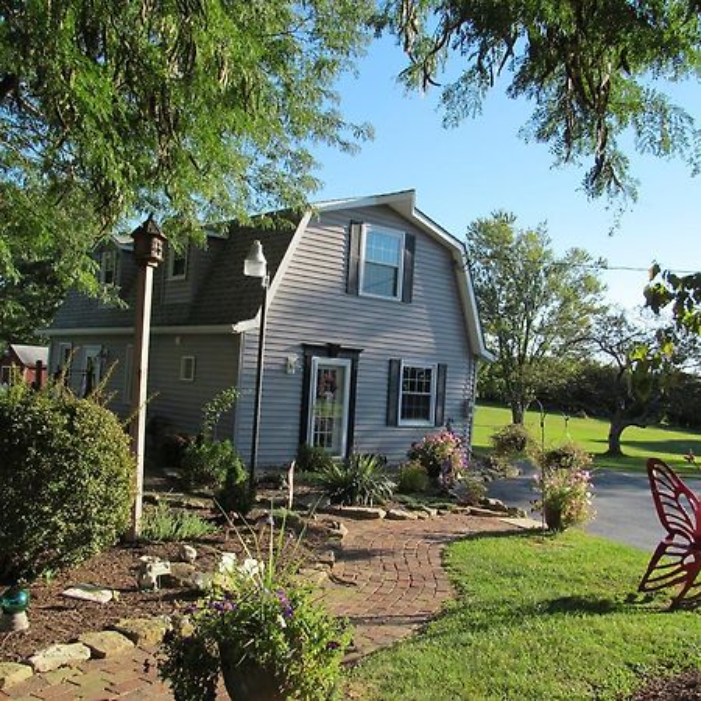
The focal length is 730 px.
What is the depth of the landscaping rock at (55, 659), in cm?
399.8
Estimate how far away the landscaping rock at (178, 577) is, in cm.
547.9
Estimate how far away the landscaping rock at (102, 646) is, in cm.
425.0
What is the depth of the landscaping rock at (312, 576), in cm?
612.5
